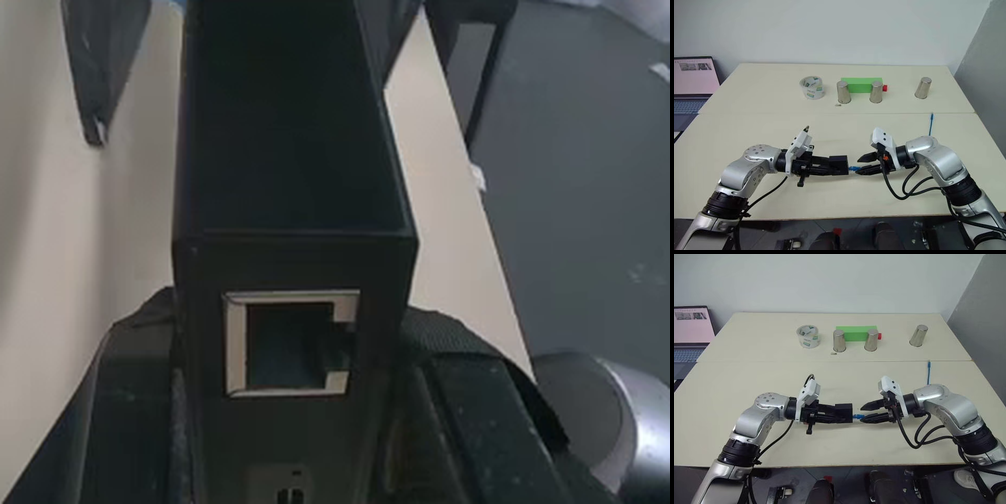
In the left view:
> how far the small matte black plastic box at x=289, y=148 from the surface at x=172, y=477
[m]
0.032 m
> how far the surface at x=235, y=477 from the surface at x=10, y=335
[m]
0.113 m
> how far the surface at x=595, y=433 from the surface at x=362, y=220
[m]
0.371 m
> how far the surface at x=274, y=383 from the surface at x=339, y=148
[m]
0.023 m
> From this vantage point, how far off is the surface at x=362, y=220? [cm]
7.4 cm
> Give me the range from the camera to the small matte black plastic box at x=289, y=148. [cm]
8.0 cm
